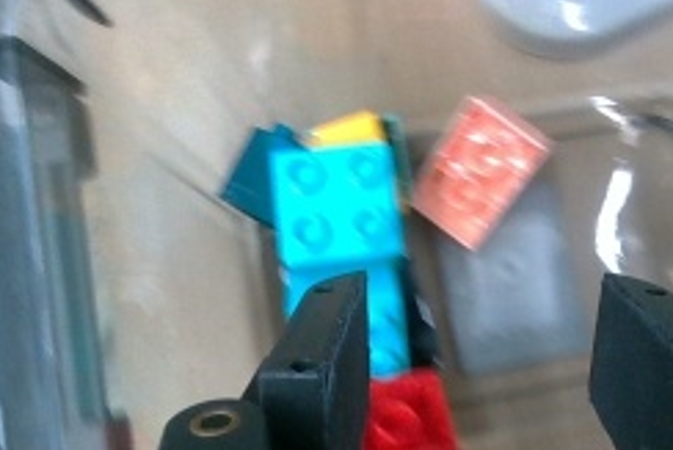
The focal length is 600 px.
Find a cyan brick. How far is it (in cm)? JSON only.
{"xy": [340, 205], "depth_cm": 18.3}
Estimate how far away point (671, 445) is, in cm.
7.7
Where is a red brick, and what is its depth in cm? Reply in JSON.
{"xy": [404, 434], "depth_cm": 16.6}
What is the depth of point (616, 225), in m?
0.245
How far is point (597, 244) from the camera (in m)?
0.244
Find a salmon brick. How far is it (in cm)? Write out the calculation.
Location: (481, 172)
Edges: (438, 225), (515, 114)
Apparent span = √((515 − 438)² + (225 − 114)²) = 135 px
Actual span ≈ 5.0 cm
Distance from the camera = focal length × actual span / apparent span = 600 × 5.0 / 135 = 22.2 cm
